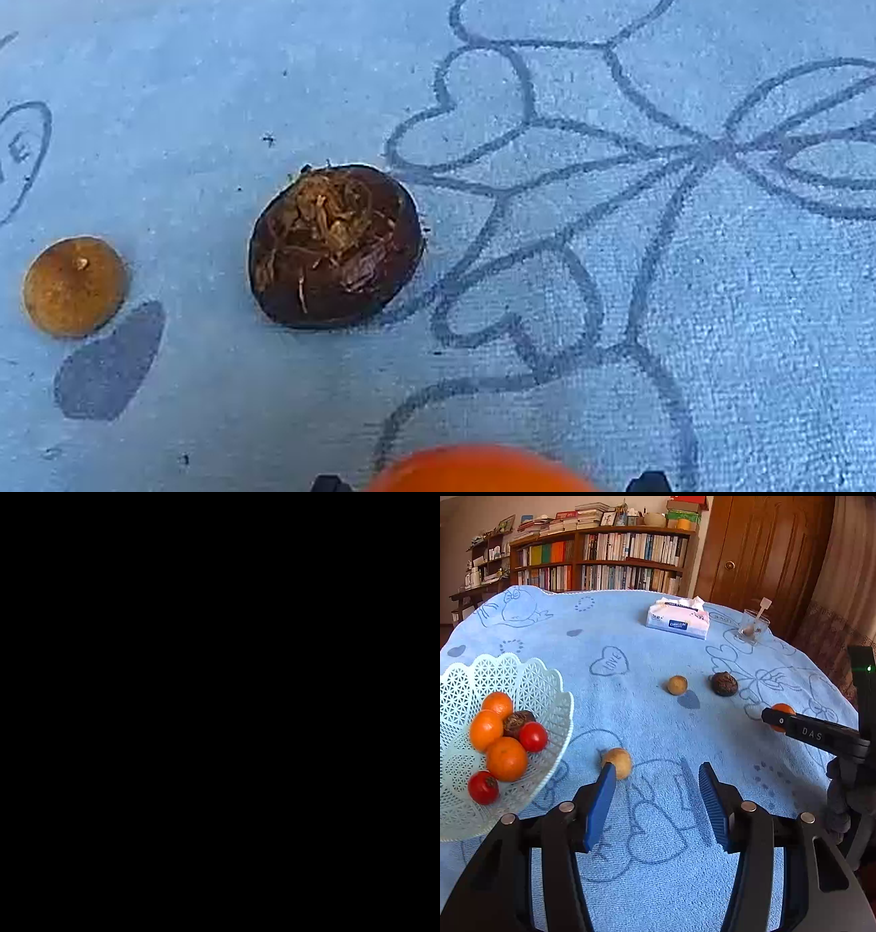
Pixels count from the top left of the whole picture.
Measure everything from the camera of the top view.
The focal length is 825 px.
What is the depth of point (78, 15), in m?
0.339
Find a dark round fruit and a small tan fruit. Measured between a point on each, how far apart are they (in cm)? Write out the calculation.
Dark round fruit: pixel (335, 247), depth ≈ 17.1 cm
Small tan fruit: pixel (74, 288), depth ≈ 18.8 cm
Offset across the image ≈ 7.2 cm
Depth offset = 18.8 − 17.1 = 1.7 cm
Distance = √(offset across the image² + depth offset²) = √(7.2² + 1.7²) = 7.4 cm
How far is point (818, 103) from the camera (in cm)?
20.0
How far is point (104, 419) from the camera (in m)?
0.178
